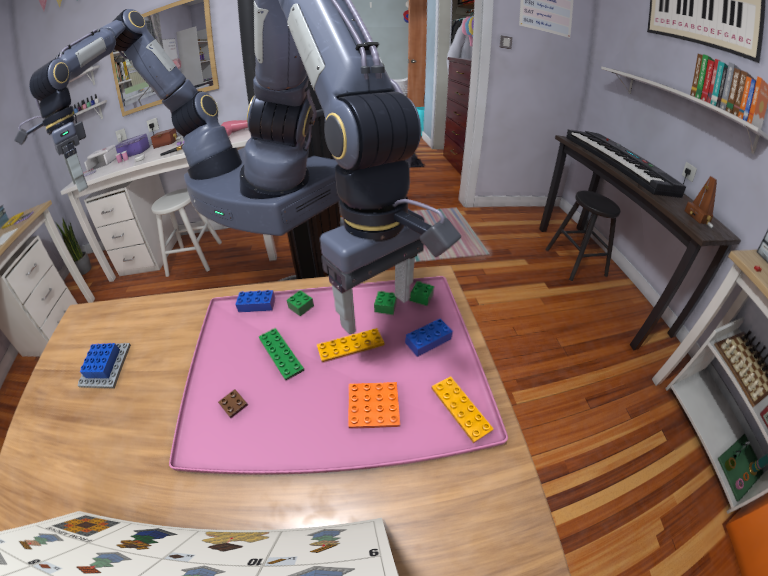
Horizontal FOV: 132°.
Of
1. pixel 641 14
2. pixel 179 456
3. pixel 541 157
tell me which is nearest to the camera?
pixel 179 456

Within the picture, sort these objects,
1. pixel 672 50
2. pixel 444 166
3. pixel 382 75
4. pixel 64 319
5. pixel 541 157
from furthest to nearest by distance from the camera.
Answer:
pixel 444 166
pixel 541 157
pixel 672 50
pixel 64 319
pixel 382 75

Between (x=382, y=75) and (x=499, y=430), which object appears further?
(x=499, y=430)

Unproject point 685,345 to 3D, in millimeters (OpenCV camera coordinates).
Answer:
(1301, 248, 1004)

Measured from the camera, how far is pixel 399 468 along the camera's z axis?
349 millimetres

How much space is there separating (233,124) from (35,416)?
5.387 ft

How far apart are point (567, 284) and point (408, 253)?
5.636 ft

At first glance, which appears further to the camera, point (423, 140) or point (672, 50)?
point (423, 140)

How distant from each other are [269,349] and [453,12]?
3.962m

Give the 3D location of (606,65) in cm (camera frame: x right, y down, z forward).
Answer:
(151.3, -151.3, 154.6)

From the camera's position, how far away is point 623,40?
1.309 meters

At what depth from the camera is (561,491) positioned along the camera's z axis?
2.965 ft

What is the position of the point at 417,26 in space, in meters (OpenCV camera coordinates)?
(0.472, -3.682, 3.664)

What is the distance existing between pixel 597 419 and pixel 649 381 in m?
0.422

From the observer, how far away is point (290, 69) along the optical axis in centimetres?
43.4

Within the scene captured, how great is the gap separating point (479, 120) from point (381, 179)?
6.746 ft

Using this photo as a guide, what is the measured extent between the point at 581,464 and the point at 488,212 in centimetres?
185.4

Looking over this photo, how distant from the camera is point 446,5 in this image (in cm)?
242.2

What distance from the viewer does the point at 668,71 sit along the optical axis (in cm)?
108.3

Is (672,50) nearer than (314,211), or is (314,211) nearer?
(314,211)

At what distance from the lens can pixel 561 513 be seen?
0.842 meters

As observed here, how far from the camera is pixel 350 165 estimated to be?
270mm

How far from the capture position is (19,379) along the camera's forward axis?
3.610 feet
